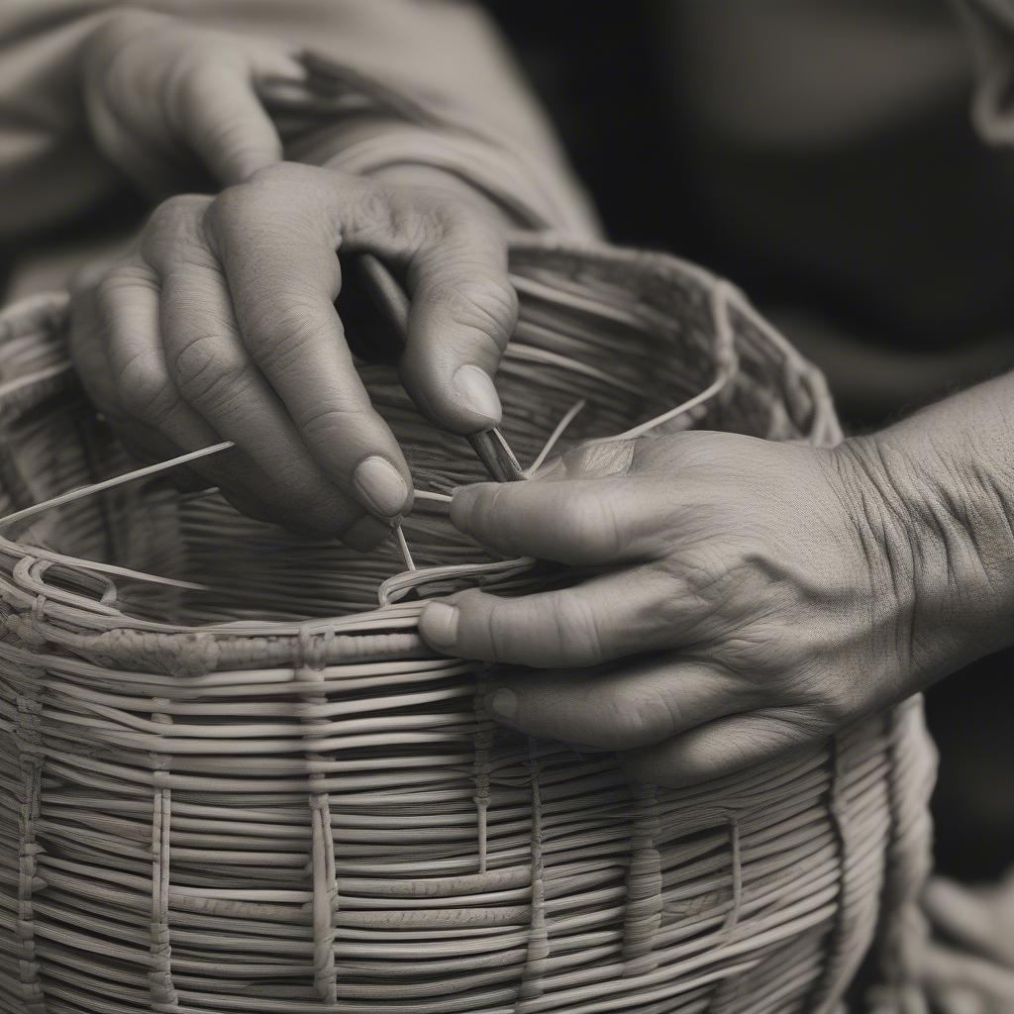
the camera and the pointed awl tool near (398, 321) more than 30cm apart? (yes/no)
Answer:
yes
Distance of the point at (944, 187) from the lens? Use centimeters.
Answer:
About 69.5cm from the camera.
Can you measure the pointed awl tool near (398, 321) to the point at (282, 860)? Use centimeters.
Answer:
I'd say 14.8cm.
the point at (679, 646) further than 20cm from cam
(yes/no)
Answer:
yes
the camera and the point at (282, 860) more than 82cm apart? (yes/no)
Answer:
no
